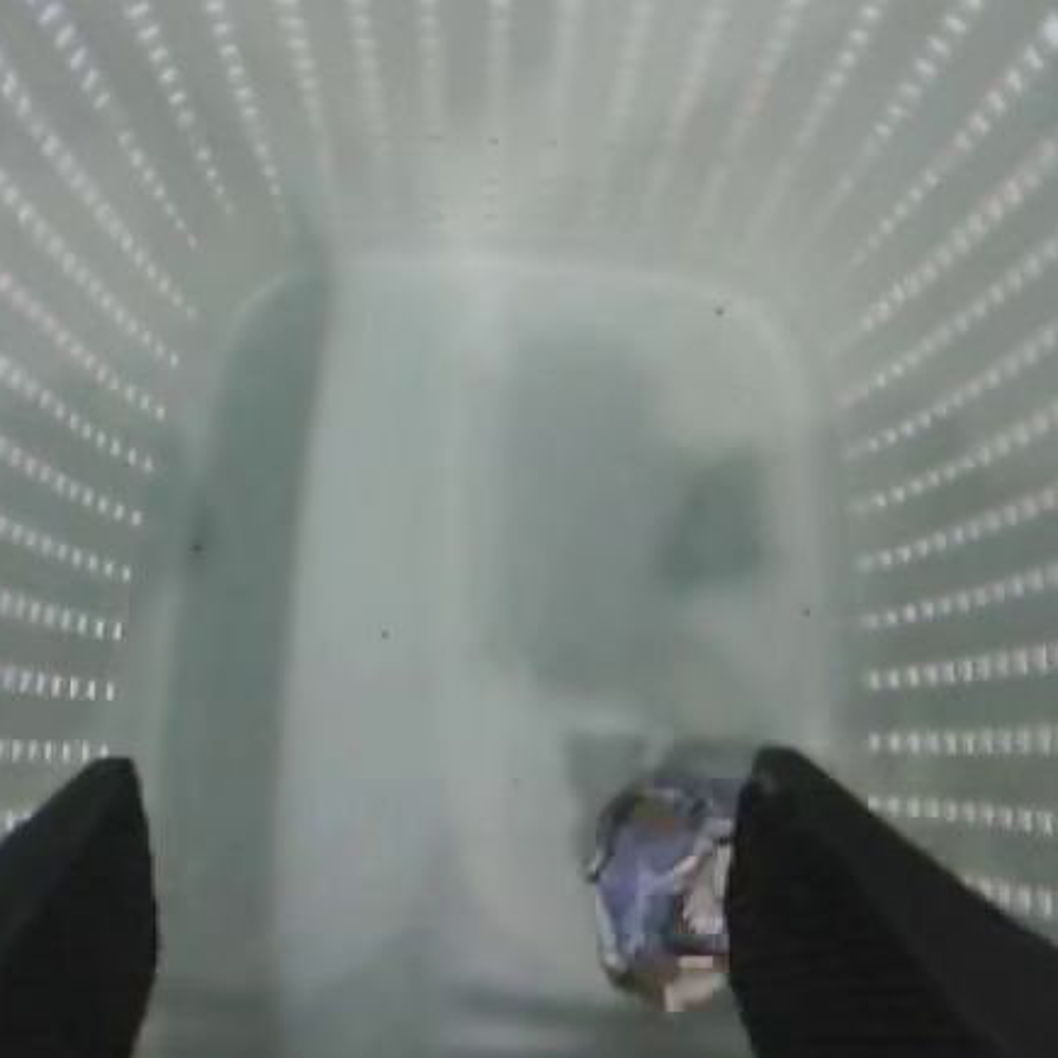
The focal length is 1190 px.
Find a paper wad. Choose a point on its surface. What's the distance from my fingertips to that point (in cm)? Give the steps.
Where the fingertips would meet: pixel (433, 787), depth ≈ 12.1 cm
Paper wad: pixel (667, 893), depth ≈ 19.6 cm
Ahead = object depth − fingertip depth = 19.6 − 12.1 = 7.5 cm
Right of the fingertips ≈ 3.8 cm
Down from the fingertips ≈ 3.3 cm
Distance = √(ahead² + right² + down²) = √(7.5² + 3.8² + 3.3²) = 9.0 cm
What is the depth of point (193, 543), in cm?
22.5
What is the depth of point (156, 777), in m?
0.216
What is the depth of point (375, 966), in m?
0.210
